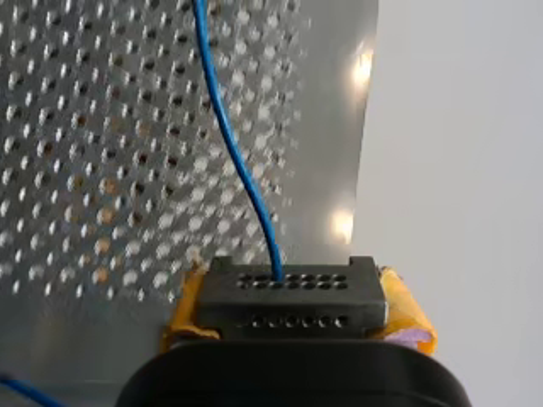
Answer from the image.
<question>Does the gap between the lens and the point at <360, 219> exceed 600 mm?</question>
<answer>No.</answer>
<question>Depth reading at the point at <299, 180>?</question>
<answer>Its depth is about 362 mm.</answer>
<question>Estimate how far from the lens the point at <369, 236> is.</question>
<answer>It's about 376 mm away.</answer>
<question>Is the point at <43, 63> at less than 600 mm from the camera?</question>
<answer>Yes.</answer>
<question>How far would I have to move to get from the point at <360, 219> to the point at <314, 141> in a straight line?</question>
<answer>Straight line: 67 mm.</answer>
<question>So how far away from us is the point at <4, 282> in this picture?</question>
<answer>It's roughly 341 mm from the lens.</answer>
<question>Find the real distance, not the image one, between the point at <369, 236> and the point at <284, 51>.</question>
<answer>145 mm or so.</answer>
